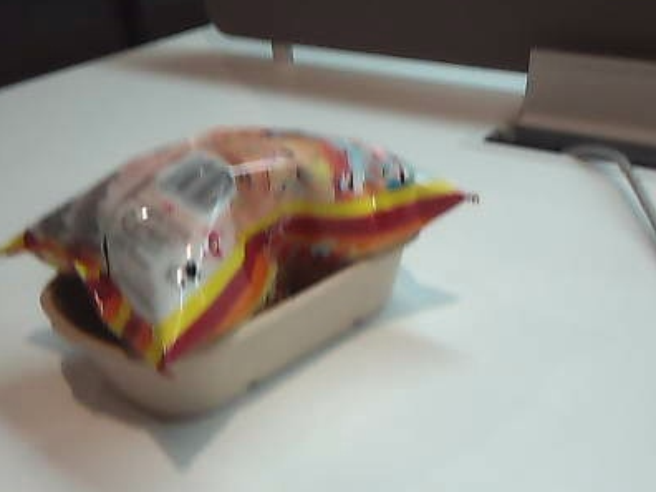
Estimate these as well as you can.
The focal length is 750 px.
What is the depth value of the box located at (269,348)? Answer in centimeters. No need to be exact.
34 centimeters
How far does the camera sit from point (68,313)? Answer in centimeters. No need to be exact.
34 centimeters
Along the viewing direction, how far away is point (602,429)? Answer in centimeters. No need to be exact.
31 centimeters
